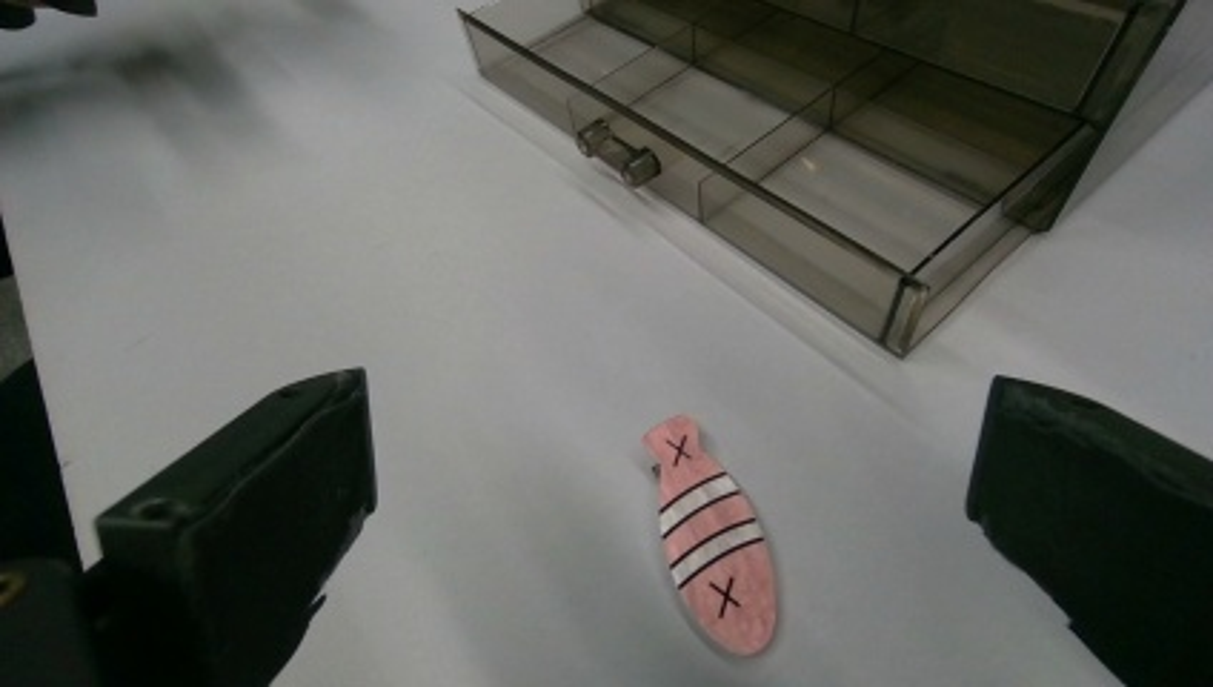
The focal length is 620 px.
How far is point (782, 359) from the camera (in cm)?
18.0
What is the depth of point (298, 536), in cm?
6.9
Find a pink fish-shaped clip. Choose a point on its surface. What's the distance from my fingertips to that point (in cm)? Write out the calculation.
Where the fingertips would meet: at (654, 379), depth ≈ 11.2 cm
Pink fish-shaped clip: at (719, 551), depth ≈ 14.7 cm
Ahead = object depth − fingertip depth = 14.7 − 11.2 = 3.5 cm
Right of the fingertips ≈ 1.8 cm
Down from the fingertips ≈ 4.3 cm
Straight-line distance = √(ahead² + right² + down²) = √(3.5² + 1.8² + 4.3²) = 5.8 cm
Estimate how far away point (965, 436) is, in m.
0.158
